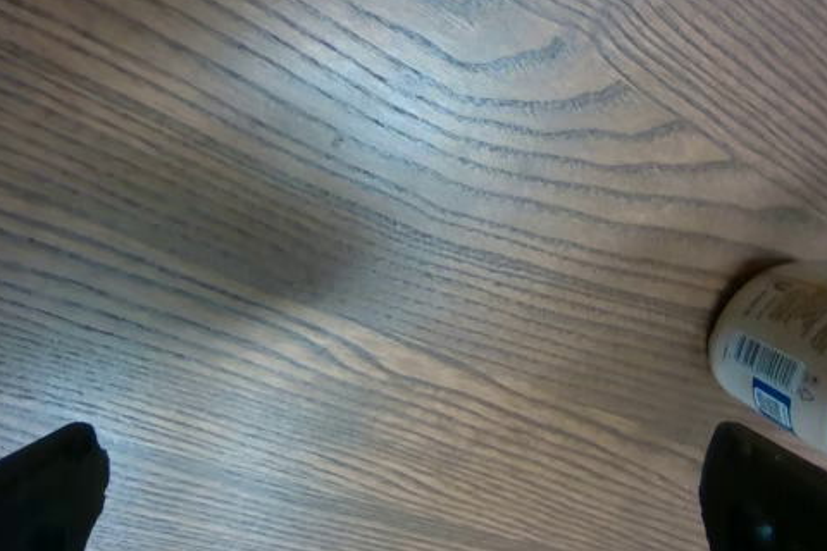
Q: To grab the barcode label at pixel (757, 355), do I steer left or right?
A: right
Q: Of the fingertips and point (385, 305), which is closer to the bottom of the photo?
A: the fingertips
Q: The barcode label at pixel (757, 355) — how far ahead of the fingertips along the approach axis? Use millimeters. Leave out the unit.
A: 114
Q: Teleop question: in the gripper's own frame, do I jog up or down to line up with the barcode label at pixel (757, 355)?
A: down
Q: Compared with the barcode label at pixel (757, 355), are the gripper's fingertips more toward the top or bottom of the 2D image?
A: bottom
